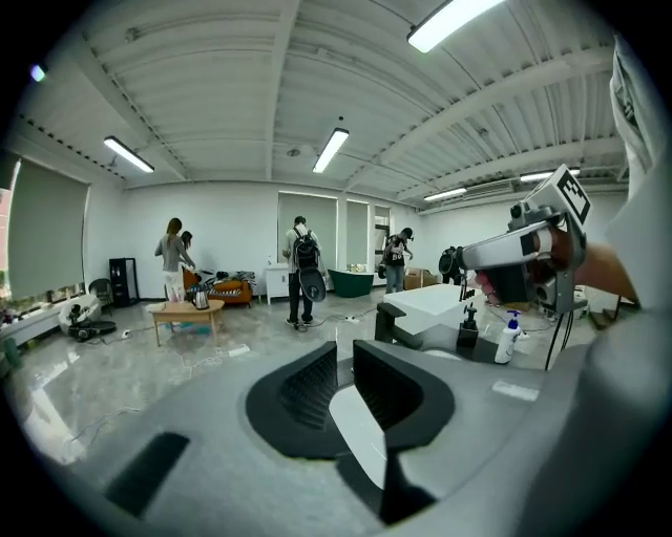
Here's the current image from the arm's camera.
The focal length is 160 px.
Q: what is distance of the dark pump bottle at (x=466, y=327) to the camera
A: I'd estimate 0.469 metres.
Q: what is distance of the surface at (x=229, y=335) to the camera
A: I'd estimate 1.728 metres.
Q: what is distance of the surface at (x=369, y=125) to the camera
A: I'd estimate 1.789 metres.
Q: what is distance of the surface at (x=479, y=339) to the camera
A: I'd estimate 0.487 metres.
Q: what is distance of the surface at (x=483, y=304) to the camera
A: I'd estimate 1.882 metres.
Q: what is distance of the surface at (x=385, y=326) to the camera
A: I'd estimate 0.424 metres.
